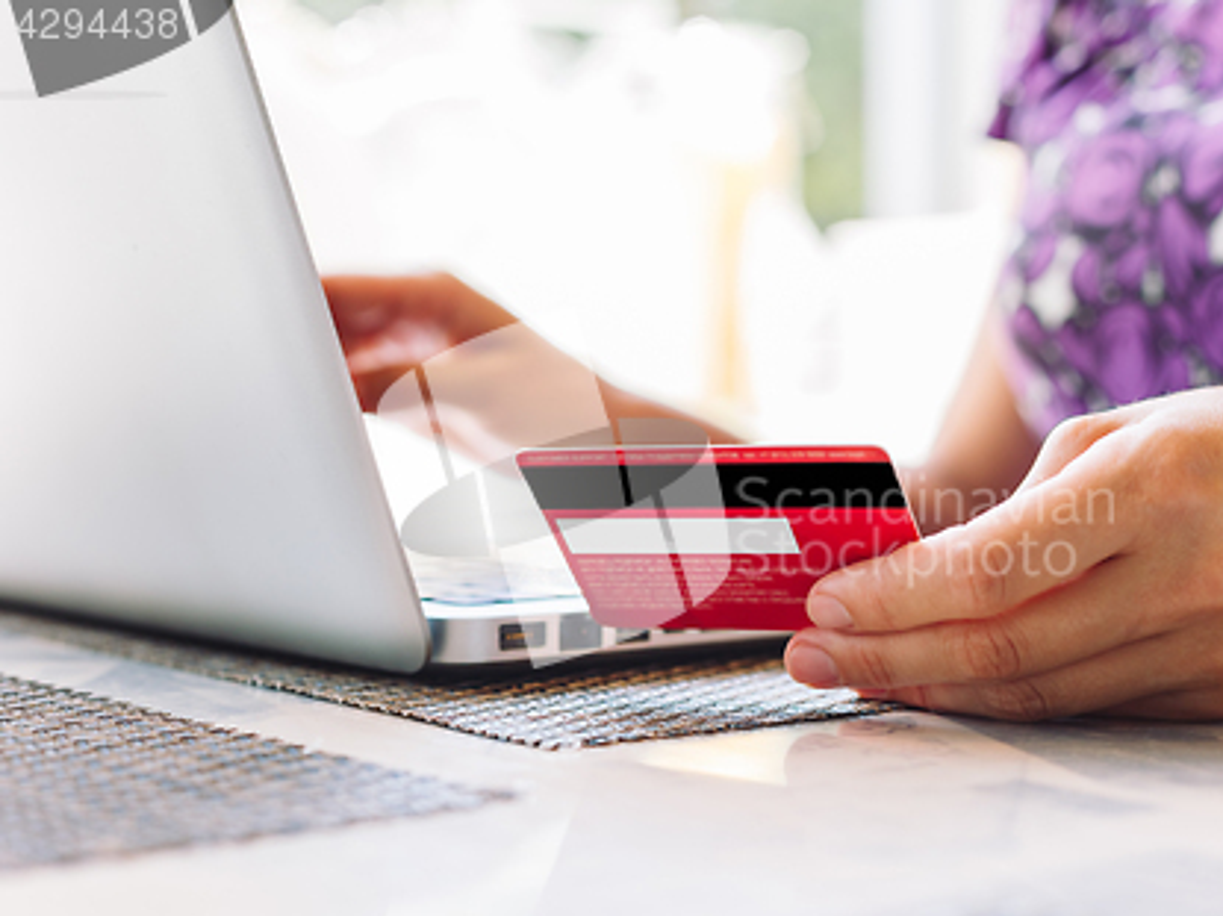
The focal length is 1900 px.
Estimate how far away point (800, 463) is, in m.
0.414
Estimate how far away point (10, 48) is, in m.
0.442
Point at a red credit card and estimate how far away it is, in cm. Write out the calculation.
Location: (714, 528)
Edges: (552, 531), (915, 522)
Apparent span = √((915 - 552)² + (531 - 522)²) = 363 px
True span ≈ 8.2 cm
Depth = focal length × true span / apparent span = 1900 × 8.2 / 363 = 42.9 cm
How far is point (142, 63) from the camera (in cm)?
40.9
